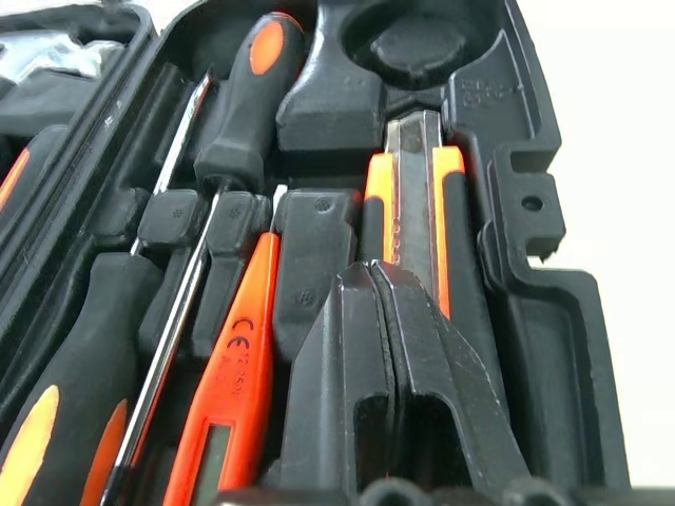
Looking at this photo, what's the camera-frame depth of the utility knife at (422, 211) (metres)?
0.116 m.

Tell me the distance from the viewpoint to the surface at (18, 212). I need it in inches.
5.1 in.

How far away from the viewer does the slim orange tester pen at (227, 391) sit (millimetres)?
96 mm.

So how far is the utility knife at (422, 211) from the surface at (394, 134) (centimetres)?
3.4 cm.

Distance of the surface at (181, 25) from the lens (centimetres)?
18.1 cm.

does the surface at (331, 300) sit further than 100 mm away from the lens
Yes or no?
No.

